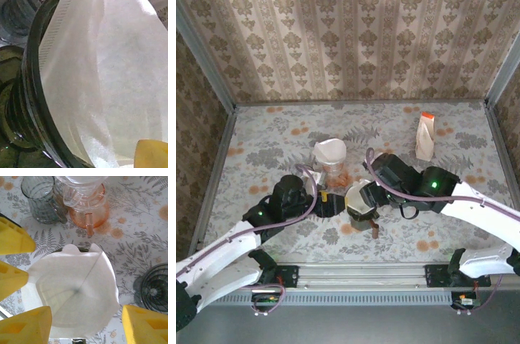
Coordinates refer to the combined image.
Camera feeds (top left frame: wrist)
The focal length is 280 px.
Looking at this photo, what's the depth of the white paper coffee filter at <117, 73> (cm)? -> Around 17.5 cm.
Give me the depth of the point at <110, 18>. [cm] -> 16.0 cm.
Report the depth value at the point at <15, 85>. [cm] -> I'd estimate 16.3 cm.
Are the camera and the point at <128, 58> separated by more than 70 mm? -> Yep
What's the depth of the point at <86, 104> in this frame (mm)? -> The point at <86, 104> sits about 104 mm away.
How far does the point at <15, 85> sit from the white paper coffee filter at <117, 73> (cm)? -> I'd say 6.2 cm.
